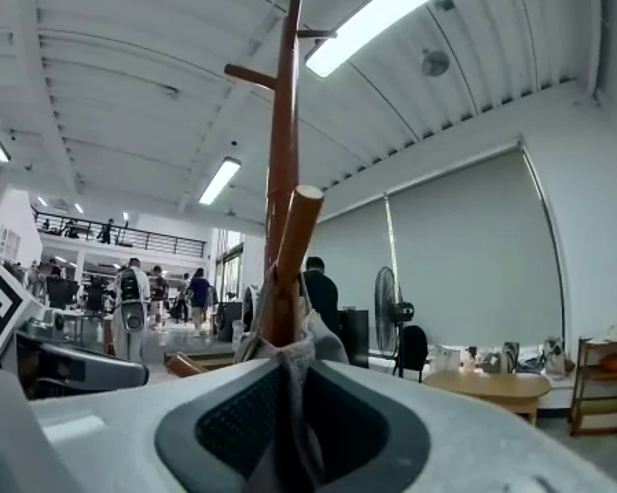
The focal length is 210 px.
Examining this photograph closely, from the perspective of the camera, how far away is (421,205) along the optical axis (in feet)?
7.711

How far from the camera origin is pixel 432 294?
2.095m

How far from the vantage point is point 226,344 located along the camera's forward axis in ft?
11.797

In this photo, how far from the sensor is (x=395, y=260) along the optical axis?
2506mm

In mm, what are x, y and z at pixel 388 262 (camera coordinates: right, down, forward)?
(1028, 205, 2577)

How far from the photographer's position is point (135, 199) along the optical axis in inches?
119.58

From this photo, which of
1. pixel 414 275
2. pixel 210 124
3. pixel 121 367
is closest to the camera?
pixel 121 367

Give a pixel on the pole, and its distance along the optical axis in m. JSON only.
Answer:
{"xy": [279, 147], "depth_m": 0.211}

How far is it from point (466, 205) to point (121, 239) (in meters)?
8.156

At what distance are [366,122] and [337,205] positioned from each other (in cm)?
139.6

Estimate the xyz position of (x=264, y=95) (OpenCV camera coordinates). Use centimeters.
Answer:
(-38.3, -136.5, 162.9)

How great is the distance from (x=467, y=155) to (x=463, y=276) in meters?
1.284

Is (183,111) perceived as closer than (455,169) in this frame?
Yes

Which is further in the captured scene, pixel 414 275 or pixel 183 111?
pixel 414 275

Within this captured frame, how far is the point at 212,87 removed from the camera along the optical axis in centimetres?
148.7

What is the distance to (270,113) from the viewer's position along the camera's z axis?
6.023 feet

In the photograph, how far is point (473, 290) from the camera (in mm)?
1779

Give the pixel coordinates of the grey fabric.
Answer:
(278, 463)

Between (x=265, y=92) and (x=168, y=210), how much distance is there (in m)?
2.940
